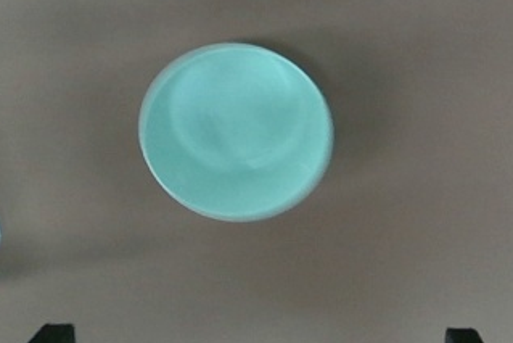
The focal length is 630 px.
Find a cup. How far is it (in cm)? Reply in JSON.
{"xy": [235, 119], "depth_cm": 44.3}
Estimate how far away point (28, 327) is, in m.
0.500
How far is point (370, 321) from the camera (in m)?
0.519
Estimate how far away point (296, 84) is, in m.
0.433
